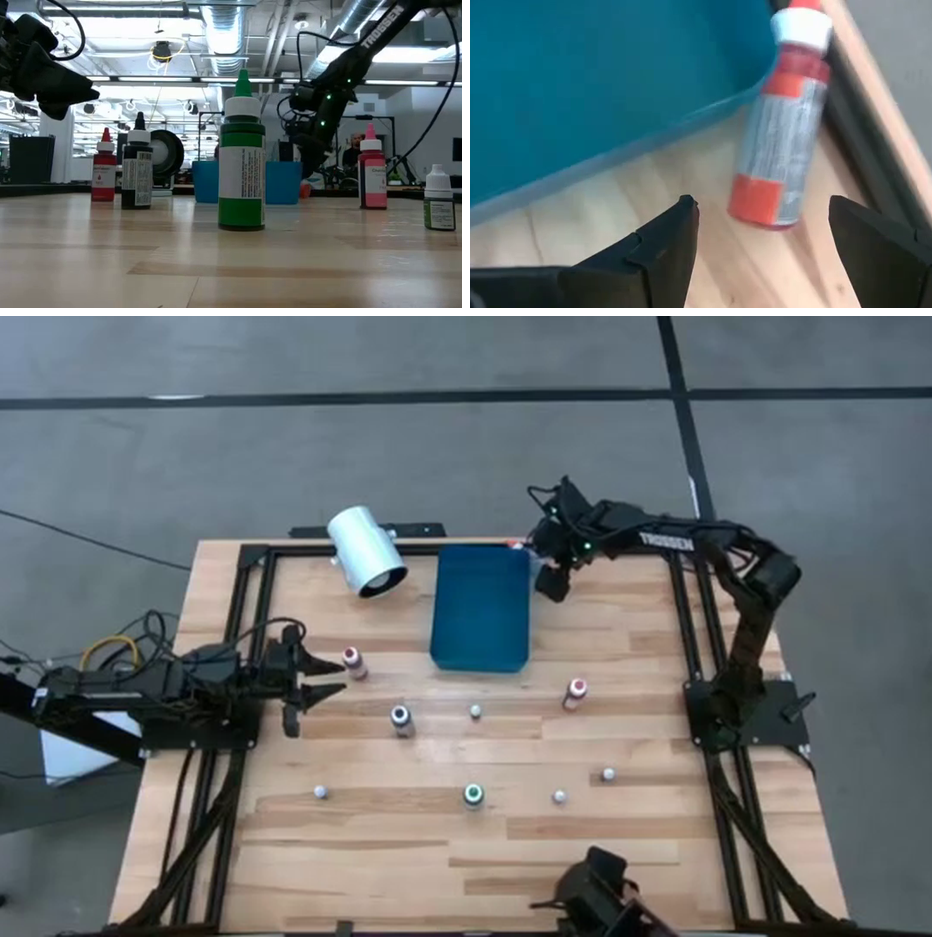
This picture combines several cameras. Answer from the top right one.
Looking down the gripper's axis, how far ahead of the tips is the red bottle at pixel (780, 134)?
2.5 cm
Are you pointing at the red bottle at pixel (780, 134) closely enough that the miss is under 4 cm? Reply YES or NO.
YES
